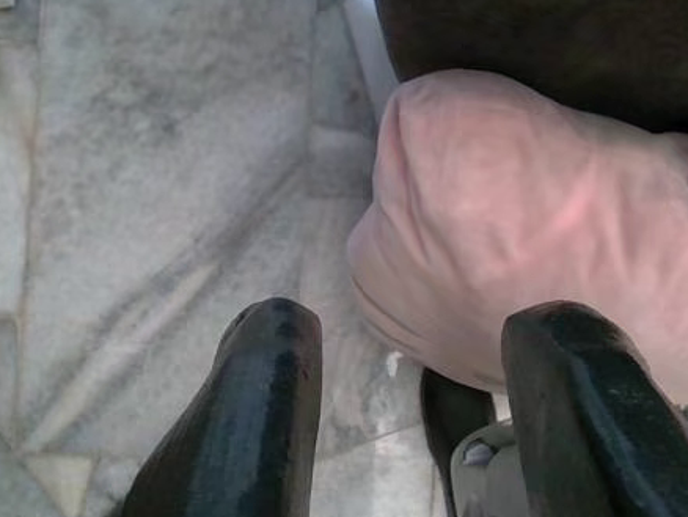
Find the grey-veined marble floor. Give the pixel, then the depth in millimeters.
143,178, 672 mm

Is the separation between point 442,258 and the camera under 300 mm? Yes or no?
No

